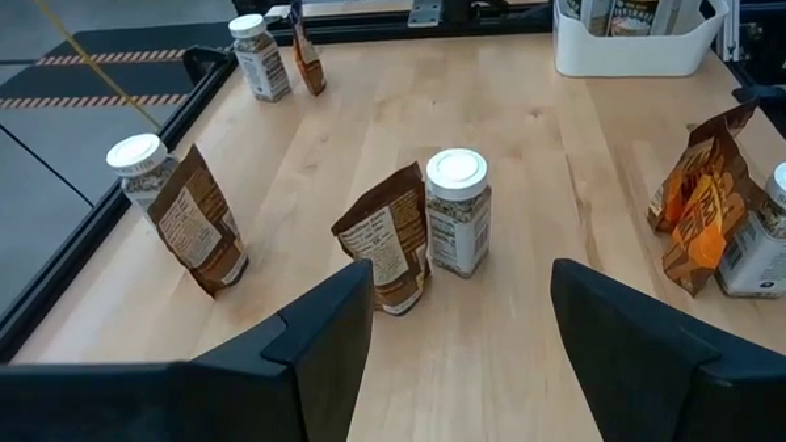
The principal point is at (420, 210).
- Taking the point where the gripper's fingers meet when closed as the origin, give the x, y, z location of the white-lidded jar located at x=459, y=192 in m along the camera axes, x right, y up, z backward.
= (0.017, 0.032, -0.189)
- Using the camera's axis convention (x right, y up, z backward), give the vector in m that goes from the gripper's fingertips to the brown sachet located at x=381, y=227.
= (-0.038, 0.007, -0.186)
